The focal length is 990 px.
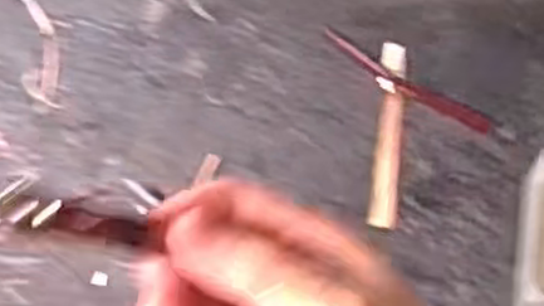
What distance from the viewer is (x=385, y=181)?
0.690m

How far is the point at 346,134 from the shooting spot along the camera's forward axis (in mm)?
704

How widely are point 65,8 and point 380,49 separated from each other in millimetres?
232

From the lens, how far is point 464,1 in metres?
0.746

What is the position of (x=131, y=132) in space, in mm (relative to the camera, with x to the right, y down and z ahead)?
(-100, -14, 702)

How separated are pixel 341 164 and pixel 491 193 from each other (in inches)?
4.16

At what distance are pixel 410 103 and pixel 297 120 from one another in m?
0.081

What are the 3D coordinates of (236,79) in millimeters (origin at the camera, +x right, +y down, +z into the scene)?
(-26, -53, 720)

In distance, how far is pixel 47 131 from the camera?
0.693 m

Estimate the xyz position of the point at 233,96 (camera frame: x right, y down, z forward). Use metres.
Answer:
(-0.028, -0.041, 0.716)

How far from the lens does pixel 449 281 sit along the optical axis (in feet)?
2.182

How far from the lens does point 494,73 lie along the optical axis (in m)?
0.728

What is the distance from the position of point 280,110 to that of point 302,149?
0.111 feet

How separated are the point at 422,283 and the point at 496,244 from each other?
0.059 meters

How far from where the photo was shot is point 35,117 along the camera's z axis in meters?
0.696

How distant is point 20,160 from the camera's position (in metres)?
0.683

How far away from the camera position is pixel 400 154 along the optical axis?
69.9 centimetres

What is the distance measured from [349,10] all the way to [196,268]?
449 millimetres
